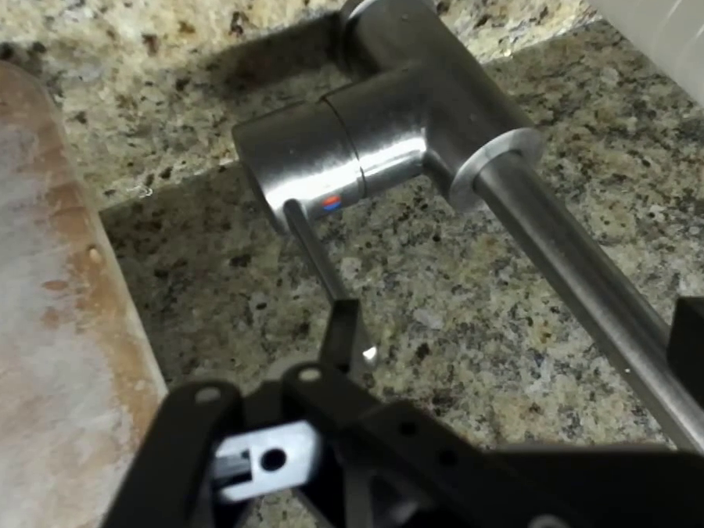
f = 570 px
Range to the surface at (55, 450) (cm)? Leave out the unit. 16.9
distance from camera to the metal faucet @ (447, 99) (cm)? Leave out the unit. 23.2
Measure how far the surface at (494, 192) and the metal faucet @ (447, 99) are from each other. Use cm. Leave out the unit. 4.3
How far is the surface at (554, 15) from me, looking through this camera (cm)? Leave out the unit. 33.3
